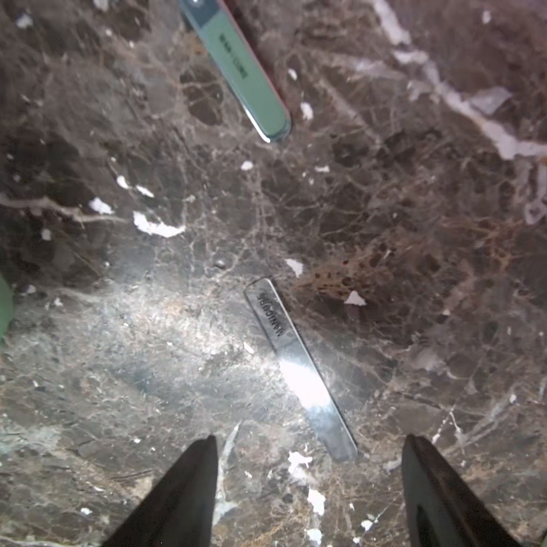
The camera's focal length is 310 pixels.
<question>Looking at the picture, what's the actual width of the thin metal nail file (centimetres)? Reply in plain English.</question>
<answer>The breadth of the thin metal nail file is about 1.6 cm.</answer>
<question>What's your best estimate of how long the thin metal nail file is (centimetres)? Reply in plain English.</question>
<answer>The estimate for the length of the thin metal nail file is 9.1 cm.</answer>
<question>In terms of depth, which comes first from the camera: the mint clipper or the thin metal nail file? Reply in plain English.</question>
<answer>Of the mint clipper and the thin metal nail file, the camera is closer to the mint clipper.</answer>
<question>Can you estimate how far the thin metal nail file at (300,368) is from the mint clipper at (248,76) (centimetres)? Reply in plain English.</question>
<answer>A string stretched from the mint clipper to the thin metal nail file would measure 10.9 cm.</answer>
